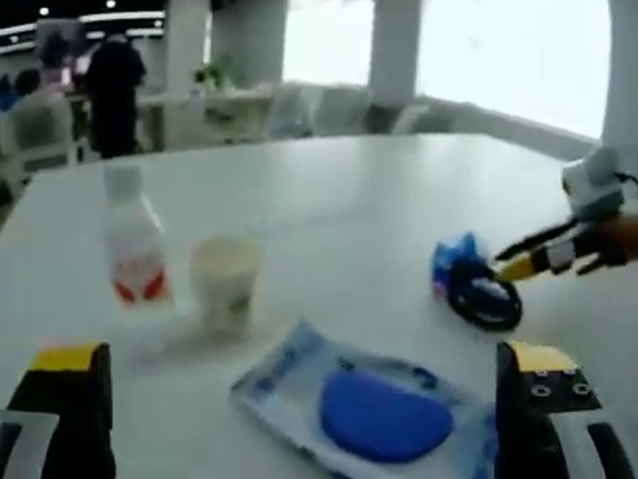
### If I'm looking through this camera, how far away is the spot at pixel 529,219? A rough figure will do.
0.7 m.

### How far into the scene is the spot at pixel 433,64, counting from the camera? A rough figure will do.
2.5 m.

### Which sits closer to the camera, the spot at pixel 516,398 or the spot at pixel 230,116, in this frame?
The spot at pixel 516,398.

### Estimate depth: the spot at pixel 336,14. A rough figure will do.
3.2 m.

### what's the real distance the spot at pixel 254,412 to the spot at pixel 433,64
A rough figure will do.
3.0 m.

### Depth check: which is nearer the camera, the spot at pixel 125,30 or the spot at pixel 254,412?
The spot at pixel 254,412.

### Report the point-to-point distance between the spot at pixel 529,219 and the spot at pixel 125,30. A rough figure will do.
6.4 m.

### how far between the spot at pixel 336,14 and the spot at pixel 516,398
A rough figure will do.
4.1 m.

